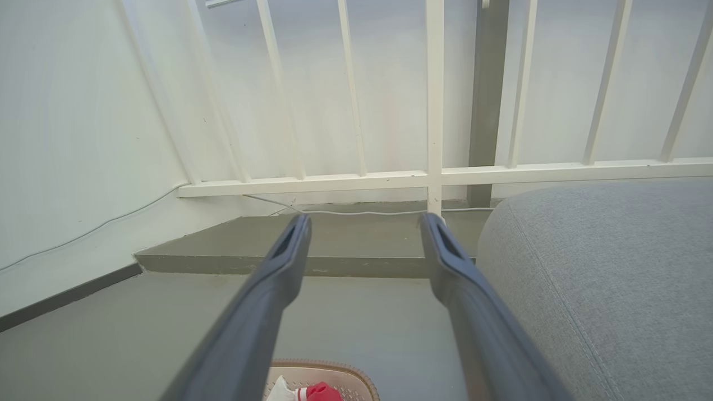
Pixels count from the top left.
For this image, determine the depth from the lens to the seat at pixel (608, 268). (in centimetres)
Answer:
Approx. 28.6 cm
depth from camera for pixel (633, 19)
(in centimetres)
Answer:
Approx. 69.8 cm
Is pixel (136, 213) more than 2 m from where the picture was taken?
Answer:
No
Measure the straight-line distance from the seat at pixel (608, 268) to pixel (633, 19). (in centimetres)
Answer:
Approx. 85.1 cm
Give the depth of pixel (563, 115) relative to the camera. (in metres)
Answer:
Approx. 0.858 m
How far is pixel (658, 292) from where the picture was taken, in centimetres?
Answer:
Approx. 24.6 cm
